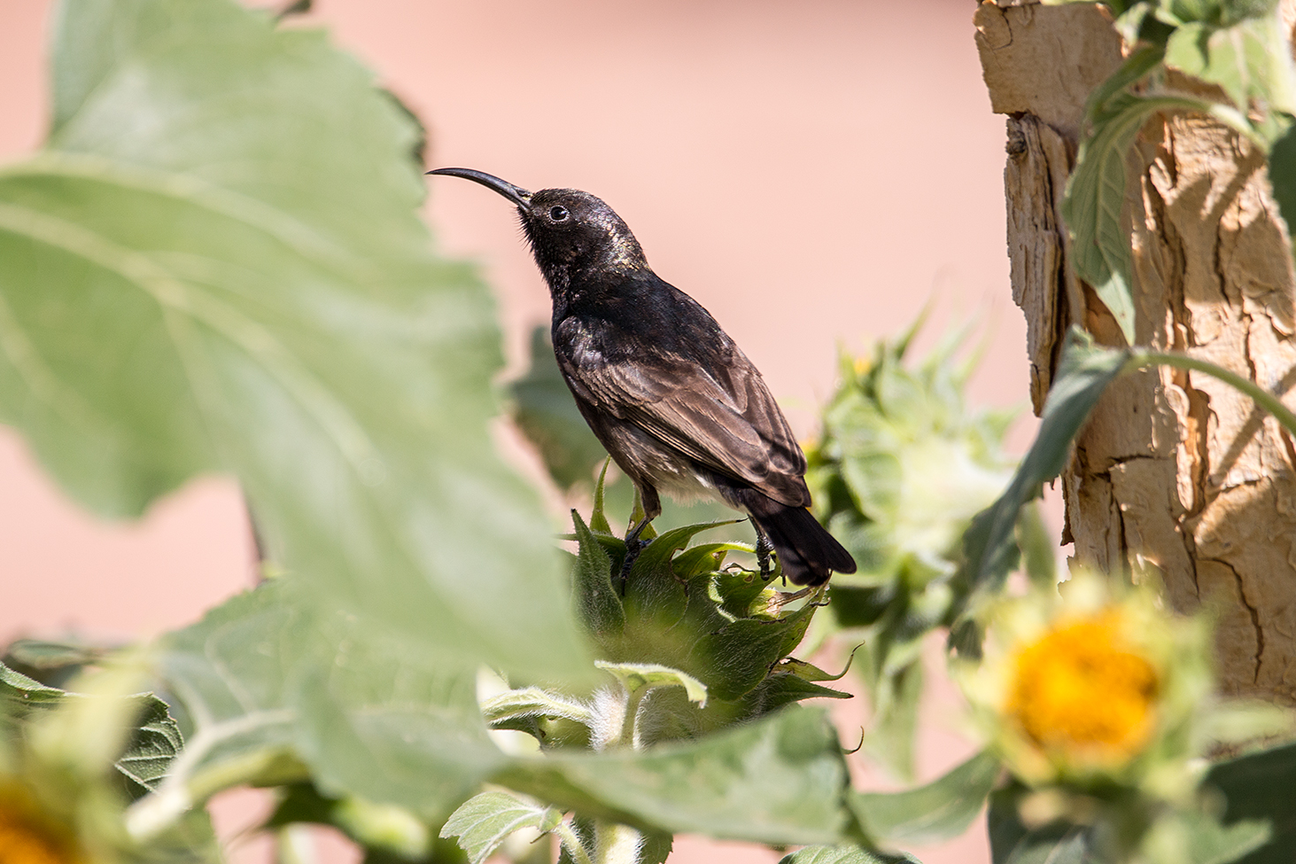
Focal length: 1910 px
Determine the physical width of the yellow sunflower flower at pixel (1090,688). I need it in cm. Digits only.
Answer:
5.2
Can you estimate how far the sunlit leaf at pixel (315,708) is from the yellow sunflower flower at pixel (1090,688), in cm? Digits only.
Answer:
16.8
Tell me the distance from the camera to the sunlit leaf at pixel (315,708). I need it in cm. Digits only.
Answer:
42.0
